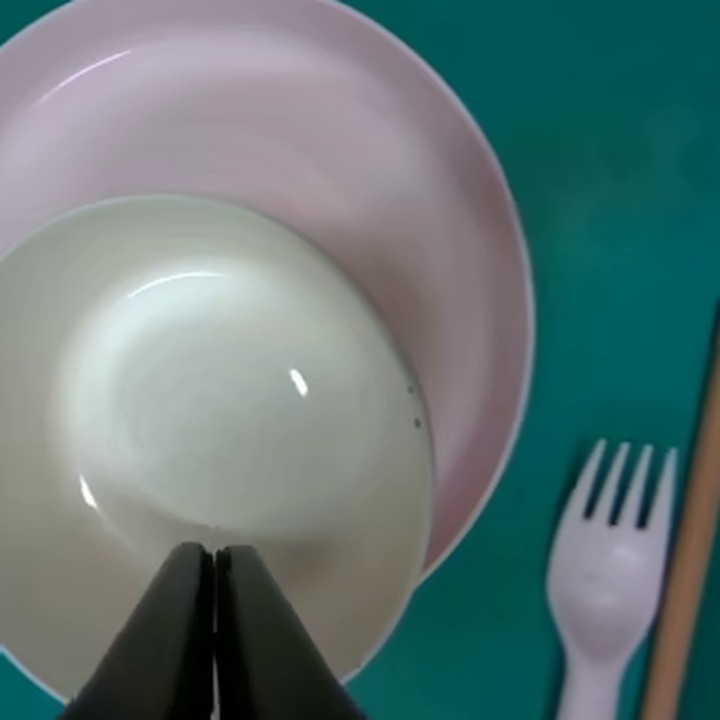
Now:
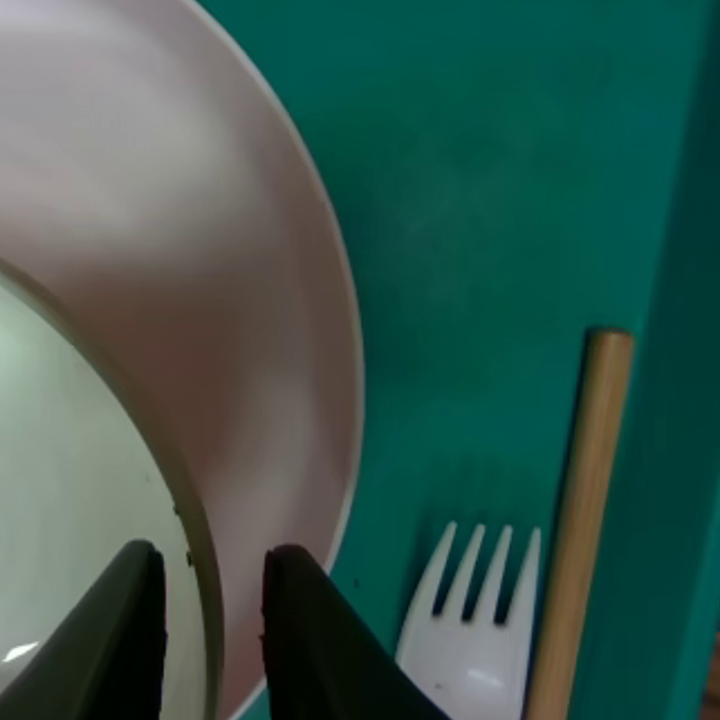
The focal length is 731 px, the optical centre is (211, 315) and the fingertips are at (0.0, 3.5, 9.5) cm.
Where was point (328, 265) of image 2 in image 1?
[506, 238]
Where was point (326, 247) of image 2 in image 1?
[505, 226]
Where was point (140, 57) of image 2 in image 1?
[365, 90]
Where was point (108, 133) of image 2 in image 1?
[338, 146]
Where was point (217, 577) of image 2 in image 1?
[434, 448]
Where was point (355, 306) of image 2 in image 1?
[528, 268]
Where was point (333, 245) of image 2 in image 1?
[510, 224]
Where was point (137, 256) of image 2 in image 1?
[354, 234]
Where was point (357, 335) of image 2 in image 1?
[527, 288]
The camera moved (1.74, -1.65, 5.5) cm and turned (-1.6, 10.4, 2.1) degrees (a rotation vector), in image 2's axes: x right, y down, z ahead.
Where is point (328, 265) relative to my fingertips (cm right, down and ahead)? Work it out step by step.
In image 1: (506, 238)
Lens distortion: small
Corrected for the turn = (506, 238) rotated by (1.6, -10.4, -2.1) degrees = (358, 214)
Shift in y = 214 − 265 = -51 px
Pixels from centre = 214 − 315 = -101 px
Depth = (focal length × move down − pixels from centre × move ahead) ÷ shift = (731 × (-1.65) − (-101) × 5.5) ÷ (-51) = (-1206.15 − (-555.5)) ÷ (-51) = -650.65 ÷ (-51) = 12.8 cm
Right of the camera = (x − centre x) × depth ÷ focal length = (328 − 211) × 12.8 ÷ 731 = 2.0 cm
Down from the camera = (y − centre y) × depth ÷ focal length = (265 − 315) × 12.8 ÷ 731 = -0.9 cm
Offset = (right, down, depth) − fingertips = (2.0, -0.9, 12.8) − (0.0, 3.5, 9.5) = (2.0, -4.4, 3.3) cm
Between the fingers? no
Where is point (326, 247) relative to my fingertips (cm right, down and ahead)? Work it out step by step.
In image 1: (505, 226)
Lens distortion: small
Corrected for the turn = (505, 226) rotated by (1.6, -10.4, -2.1) degrees = (357, 203)
Shift in y = 203 − 247 = -44 px
Pixels from centre = 203 − 315 = -112 px
Depth = (focal length × move down − pixels from centre × move ahead) ÷ shift = (731 × (-1.65) − (-112) × 5.5) ÷ (-44) = (-1206.15 − (-616)) ÷ (-44) = -590.15 ÷ (-44) = 13.4 cm
Right of the camera = (x − centre x) × depth ÷ focal length = (326 − 211) × 13.4 ÷ 731 = 2.1 cm
Down from the camera = (y − centre y) × depth ÷ focal length = (247 − 315) × 13.4 ÷ 731 = -1.2 cm
Offset = (right, down, depth) − fingertips = (2.1, -1.2, 13.4) − (0.0, 3.5, 9.5) = (2.1, -4.7, 3.9) cm
Between the fingers? no
